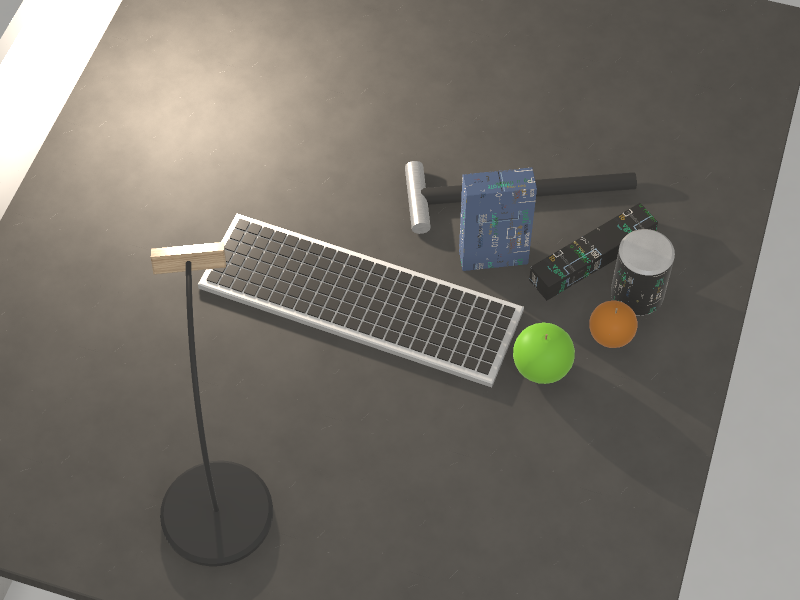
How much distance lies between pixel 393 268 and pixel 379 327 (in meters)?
0.10

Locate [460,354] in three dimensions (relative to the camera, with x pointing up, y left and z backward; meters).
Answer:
(-0.073, -0.081, -2.102)

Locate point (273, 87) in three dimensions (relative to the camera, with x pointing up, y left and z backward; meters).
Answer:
(0.323, 0.192, -2.373)

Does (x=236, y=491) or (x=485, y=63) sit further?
(x=485, y=63)

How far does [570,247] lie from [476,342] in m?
0.20

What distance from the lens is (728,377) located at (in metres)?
2.10

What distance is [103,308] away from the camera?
216.4cm

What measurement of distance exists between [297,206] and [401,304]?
233 mm

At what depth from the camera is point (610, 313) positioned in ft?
6.84

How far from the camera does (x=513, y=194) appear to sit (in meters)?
2.05

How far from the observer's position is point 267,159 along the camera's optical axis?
2300 mm

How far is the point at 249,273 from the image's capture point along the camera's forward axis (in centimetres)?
217.3

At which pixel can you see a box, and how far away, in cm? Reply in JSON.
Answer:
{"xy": [496, 218], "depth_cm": 209.3}

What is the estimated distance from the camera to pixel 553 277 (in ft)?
7.03

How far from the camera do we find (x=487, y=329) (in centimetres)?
212.3

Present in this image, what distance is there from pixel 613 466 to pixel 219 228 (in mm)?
656

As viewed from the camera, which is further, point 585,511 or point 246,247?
point 246,247

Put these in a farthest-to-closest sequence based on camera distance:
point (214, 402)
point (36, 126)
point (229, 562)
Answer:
point (36, 126) > point (214, 402) > point (229, 562)
